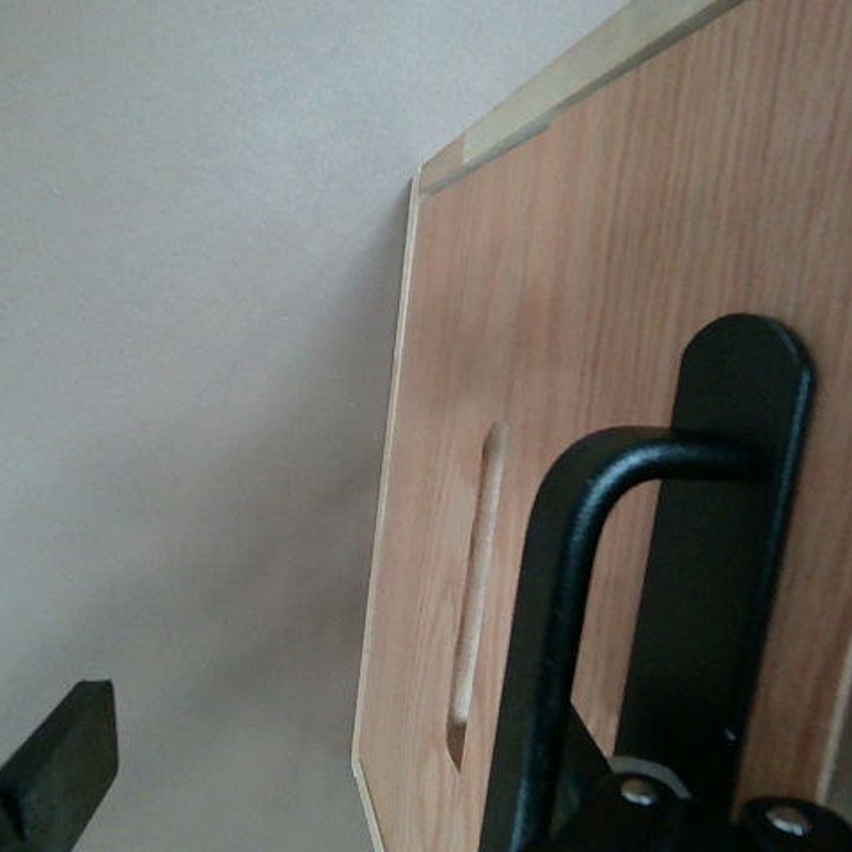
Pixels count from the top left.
Question: how far is the black loop handle @ (567, 606) away from the gripper tips
Use m. Roughly is fine.
Answer: I estimate 0.07m.

Question: Determine if the end effector, advanced 0.03m along its pointing direction, would still be short of the top drawer @ (590, 339).
Answer: No.

Question: you need to point at the top drawer @ (590, 339) - up or down in your camera picture?
Answer: The gripper should go up.

Question: how far left or right do the fingers have to go to be in line with the top drawer @ (590, 339)
Use m. Roughly is fine.
Answer: It comes to 0.07m to the right.

